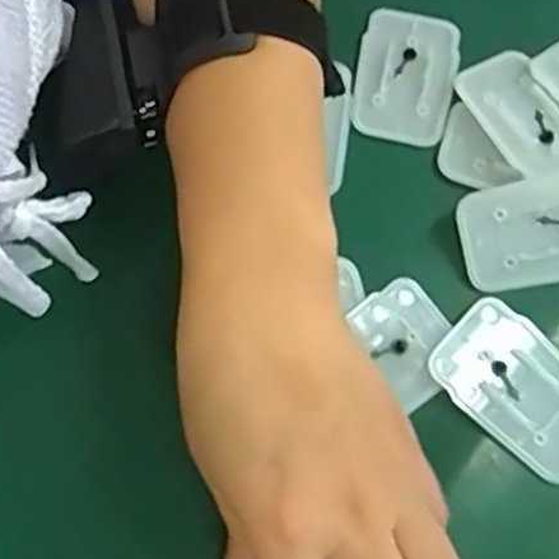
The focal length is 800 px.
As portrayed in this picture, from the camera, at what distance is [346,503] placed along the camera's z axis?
24.5 cm

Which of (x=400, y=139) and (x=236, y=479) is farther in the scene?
(x=400, y=139)

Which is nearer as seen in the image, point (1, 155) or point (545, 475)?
point (1, 155)

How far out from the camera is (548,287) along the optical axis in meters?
0.34

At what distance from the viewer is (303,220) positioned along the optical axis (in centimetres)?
25.9

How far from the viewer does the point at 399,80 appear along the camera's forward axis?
37.3 cm

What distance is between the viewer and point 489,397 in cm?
32.6

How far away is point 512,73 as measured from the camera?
0.37 meters

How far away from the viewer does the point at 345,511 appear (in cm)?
24.5

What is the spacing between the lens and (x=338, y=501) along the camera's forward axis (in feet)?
0.80

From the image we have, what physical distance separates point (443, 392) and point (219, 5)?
174 mm

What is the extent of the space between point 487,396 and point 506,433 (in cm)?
1.5

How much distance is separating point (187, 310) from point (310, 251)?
1.77 inches

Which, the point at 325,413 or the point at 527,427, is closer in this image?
the point at 325,413

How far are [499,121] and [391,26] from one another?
0.232 feet

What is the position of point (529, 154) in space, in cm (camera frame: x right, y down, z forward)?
(10.9, -5.5, 35.3)

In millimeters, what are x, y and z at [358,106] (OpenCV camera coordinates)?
(36, -80, 366)

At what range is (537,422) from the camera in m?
0.32

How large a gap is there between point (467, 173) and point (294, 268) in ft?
0.45

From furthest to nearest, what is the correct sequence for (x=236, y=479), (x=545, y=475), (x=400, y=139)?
(x=400, y=139) > (x=545, y=475) > (x=236, y=479)

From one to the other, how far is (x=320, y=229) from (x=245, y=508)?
0.295 feet

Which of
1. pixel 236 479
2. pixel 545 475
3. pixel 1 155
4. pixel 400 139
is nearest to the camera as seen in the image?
pixel 1 155

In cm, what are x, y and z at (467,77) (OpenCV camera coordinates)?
(8.7, -9.4, 37.0)
